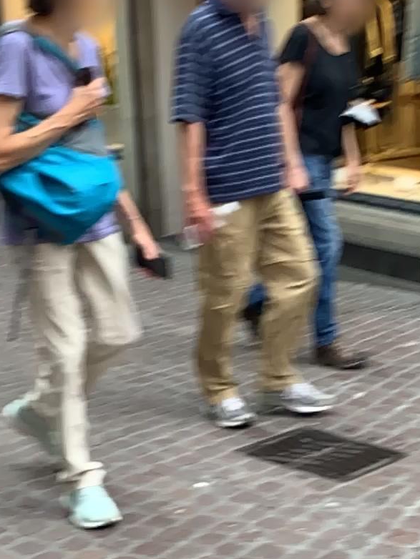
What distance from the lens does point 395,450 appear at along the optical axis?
12.9 ft

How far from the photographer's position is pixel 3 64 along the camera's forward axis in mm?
3296

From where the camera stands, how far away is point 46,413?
3.45 meters

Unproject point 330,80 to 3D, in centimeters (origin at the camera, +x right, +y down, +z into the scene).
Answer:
(51, -84, 493)

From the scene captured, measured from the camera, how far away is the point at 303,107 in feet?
16.0

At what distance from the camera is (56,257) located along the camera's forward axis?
3368 millimetres

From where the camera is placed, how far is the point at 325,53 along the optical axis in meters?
4.94

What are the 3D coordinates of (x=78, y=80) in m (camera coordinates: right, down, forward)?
(-0.36, -0.55, 3.36)

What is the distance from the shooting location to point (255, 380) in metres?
4.72

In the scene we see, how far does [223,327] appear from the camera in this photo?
4.27m

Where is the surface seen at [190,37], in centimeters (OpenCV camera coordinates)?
(-6, -83, 409)

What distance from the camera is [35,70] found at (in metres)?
3.29
